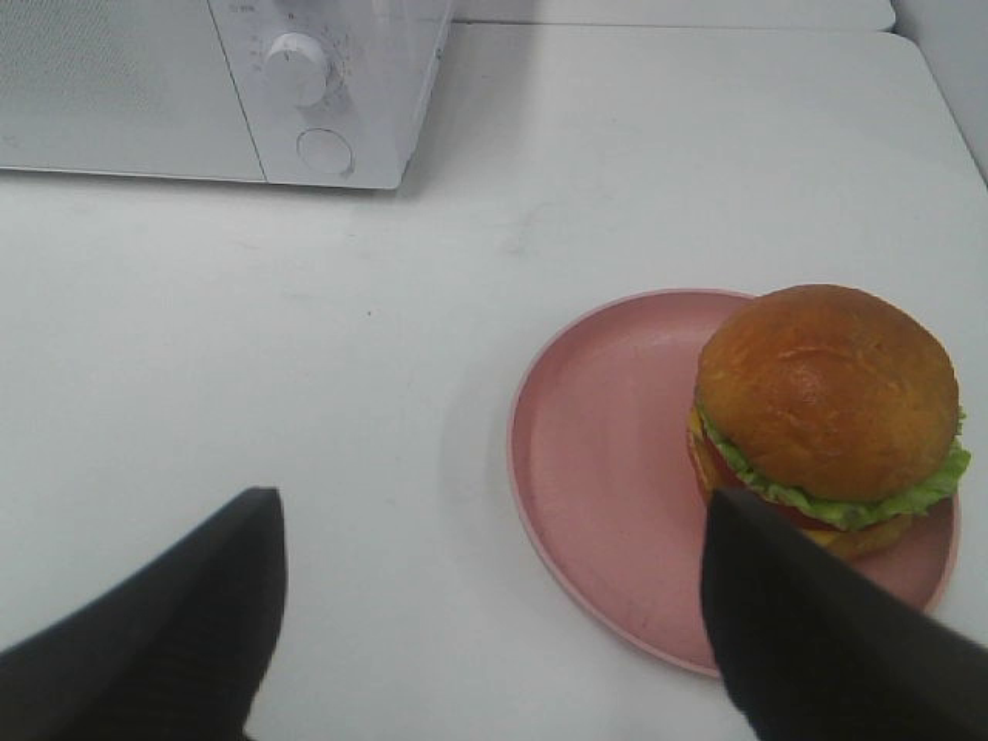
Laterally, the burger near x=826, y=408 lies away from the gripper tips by 137 millimeters right.
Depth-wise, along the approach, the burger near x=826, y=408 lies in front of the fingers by 178 millimeters.
